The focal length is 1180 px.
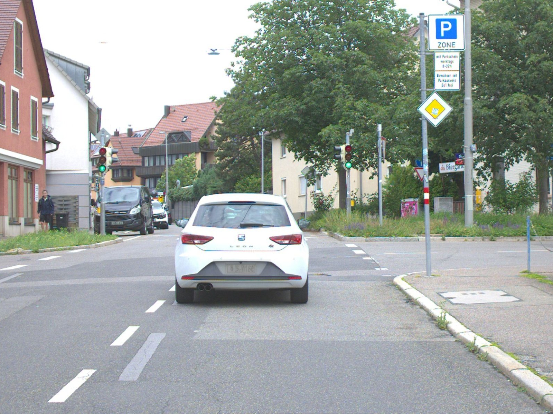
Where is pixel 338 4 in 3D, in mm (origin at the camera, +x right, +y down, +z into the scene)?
(2492, -8053, 47324)

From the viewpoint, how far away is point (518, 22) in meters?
36.5

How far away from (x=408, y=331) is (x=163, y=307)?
11.9 ft

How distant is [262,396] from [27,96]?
3666cm

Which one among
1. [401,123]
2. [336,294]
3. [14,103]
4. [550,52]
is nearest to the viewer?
[336,294]

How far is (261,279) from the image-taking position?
47.1 ft

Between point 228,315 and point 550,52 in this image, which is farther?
point 550,52

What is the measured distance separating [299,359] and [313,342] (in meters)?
1.28

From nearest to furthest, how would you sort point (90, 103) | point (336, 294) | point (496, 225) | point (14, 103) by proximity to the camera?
1. point (336, 294)
2. point (496, 225)
3. point (14, 103)
4. point (90, 103)

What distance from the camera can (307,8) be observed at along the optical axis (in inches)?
1908

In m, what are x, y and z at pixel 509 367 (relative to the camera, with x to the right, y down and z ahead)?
(1.93, 1.32, 9.78)

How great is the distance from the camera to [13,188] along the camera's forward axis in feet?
140

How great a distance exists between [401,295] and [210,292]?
3.45 m

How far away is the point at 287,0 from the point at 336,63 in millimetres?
3699

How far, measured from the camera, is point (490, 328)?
12414 millimetres

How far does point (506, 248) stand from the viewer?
29.5 metres

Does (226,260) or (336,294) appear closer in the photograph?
(226,260)

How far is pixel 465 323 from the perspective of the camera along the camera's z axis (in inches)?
509

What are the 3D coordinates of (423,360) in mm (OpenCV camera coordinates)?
(1316, 1359, 10559)

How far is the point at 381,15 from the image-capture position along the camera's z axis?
1850 inches

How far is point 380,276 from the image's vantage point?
808 inches

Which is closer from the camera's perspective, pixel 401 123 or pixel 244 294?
pixel 244 294

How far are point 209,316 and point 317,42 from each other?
3377cm
